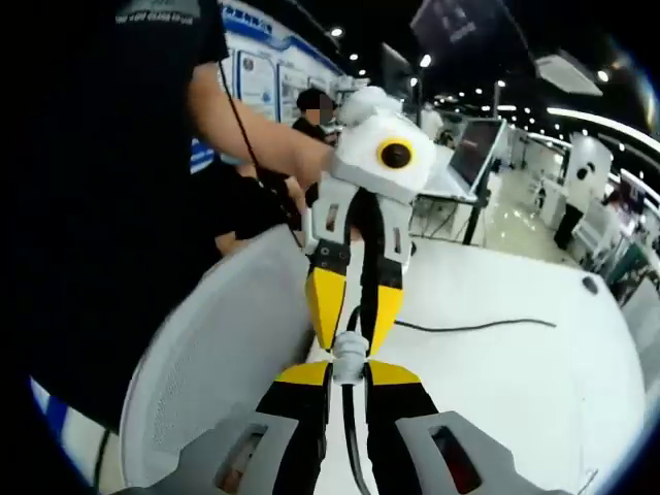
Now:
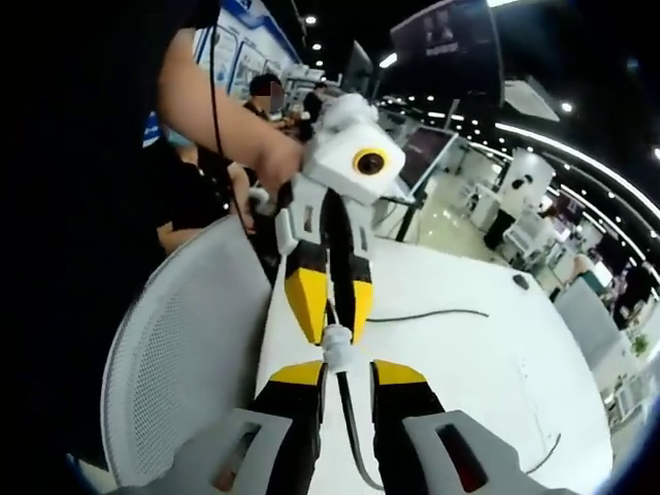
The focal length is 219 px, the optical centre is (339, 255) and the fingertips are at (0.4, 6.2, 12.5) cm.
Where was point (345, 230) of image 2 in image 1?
[377, 230]
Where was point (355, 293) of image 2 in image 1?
[378, 299]
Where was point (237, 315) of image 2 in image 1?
[288, 321]
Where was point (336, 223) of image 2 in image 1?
[368, 223]
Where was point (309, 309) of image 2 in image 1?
[321, 313]
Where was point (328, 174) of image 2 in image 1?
[352, 171]
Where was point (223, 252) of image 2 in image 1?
[274, 260]
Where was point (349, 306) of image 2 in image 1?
[372, 314]
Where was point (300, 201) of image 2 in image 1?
[325, 200]
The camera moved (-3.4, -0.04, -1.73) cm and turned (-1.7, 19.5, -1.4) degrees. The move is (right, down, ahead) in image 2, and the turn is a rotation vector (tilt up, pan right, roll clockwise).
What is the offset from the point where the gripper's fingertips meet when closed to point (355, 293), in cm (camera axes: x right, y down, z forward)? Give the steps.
Same point in image 1: (378, 299)
Lens distortion: small
Corrected for the turn = (378, 299) rotated by (1.7, -19.5, 1.4) degrees = (302, 292)
Parallax in x = 302 - 355 = -53 px
Pixels from centre = 302 - 339 = -37 px
Depth = (focal length · move right - pixels from centre · move ahead) / parallax = (219 · (-3.4) - (-37) · (-1.73)) / (-53) = (-744.6 - 64.01) / (-53) = -808.61 / (-53) = 15.3 cm
Right of the camera = (x - centre x) · depth / focal length = (355 - 339) · 15.3 / 219 = 1.1 cm
Down from the camera = (y - centre y) · depth / focal length = (293 - 255) · 15.3 / 219 = 2.7 cm
From the fingertips = (right, down, depth) - fingertips = (1.1, 2.7, 15.3) - (0.4, 6.2, 12.5) = (0.7, -3.5, 2.8) cm
Between the fingers? no
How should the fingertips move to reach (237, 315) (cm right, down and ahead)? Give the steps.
Same point in image 1: (288, 321)
Lens distortion: too large to triangulate
Depth ≈ 30.7 cm
Right of the camera ≈ -15.9 cm
Down from the camera ≈ 9.3 cm
From the fingertips = (right, down, depth) - fingertips = (-15.9, 9.3, 30.7) - (0.4, 6.2, 12.5) = (-16.3, 3.1, 18.2) cm
Between the fingers? no
